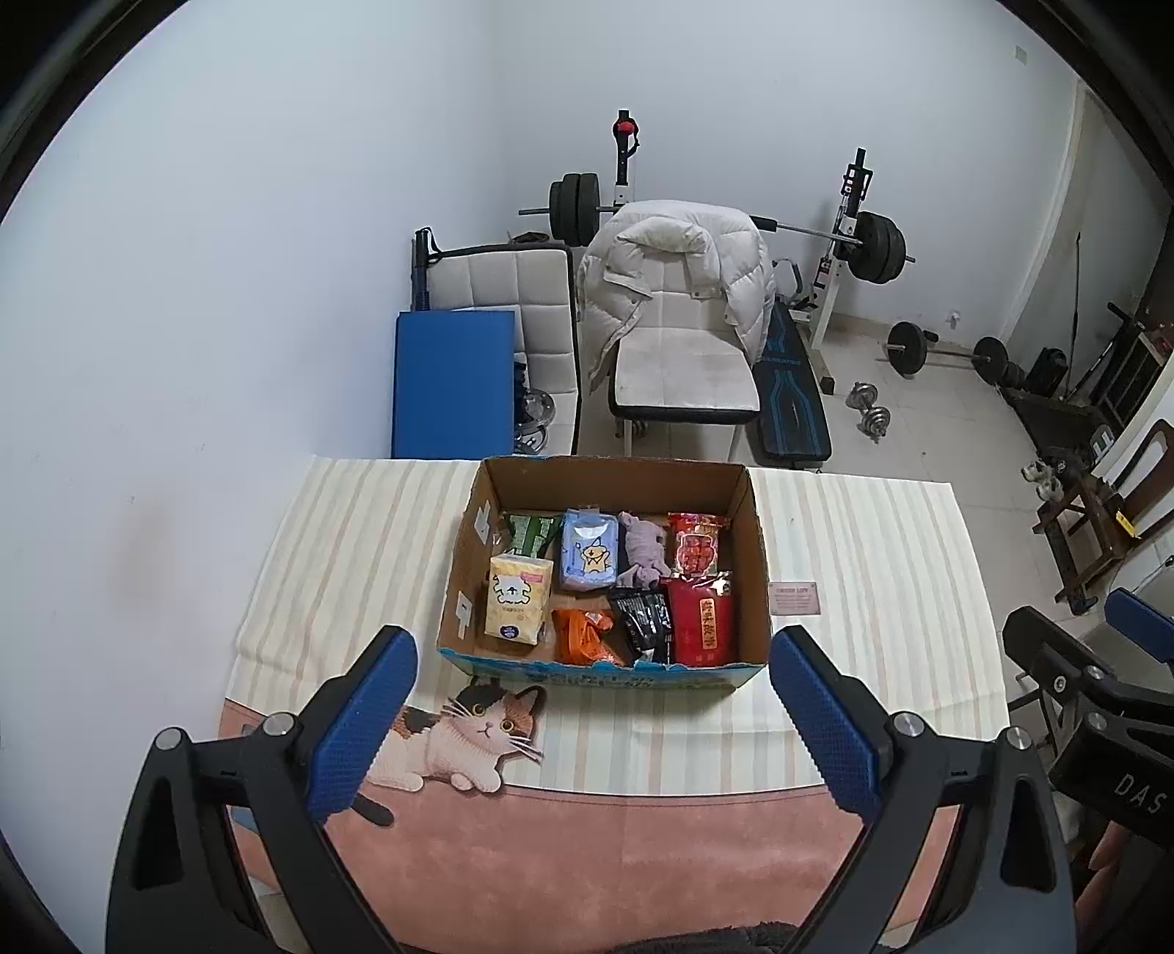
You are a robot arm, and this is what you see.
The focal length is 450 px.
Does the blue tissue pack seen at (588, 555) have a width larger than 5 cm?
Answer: yep
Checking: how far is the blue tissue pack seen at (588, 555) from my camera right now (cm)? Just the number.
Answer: 55.7
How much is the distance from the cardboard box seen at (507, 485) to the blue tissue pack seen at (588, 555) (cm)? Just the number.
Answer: 14.2
